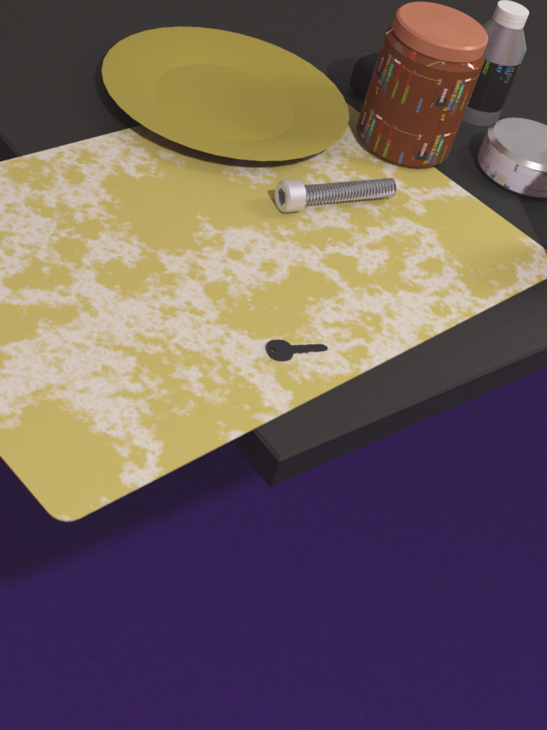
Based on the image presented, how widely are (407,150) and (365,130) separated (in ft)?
0.142

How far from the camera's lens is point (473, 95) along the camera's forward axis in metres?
1.022

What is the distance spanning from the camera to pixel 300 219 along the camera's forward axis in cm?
85.6

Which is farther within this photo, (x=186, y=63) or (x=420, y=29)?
(x=186, y=63)

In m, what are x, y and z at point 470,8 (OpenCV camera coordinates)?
(0.226, -0.409, 1.244)

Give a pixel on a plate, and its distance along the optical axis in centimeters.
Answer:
[225,93], 96.6 centimeters

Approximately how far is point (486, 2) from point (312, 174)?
1.624 ft

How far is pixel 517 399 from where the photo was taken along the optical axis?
2176mm

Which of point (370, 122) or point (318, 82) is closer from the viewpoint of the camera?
point (370, 122)

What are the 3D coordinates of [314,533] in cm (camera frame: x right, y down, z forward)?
(6.8, 28.1, 180.8)

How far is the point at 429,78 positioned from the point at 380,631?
103.8 centimetres

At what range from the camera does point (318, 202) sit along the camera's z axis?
86.6cm

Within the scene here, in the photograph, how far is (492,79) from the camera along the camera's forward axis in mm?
1007

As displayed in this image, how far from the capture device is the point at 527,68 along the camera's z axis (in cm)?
116.0

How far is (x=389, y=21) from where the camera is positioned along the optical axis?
46.02 inches

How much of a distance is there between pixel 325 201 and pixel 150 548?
3.187 ft

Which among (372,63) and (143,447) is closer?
(143,447)

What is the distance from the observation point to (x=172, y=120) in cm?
90.6

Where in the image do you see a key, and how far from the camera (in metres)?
(288, 350), 0.735 metres
